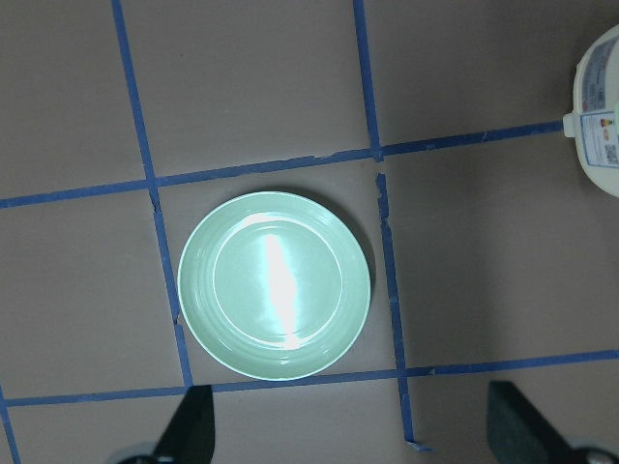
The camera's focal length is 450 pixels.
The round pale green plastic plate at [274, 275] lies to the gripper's left.
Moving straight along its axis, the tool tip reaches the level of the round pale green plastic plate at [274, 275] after 0.318 meters.
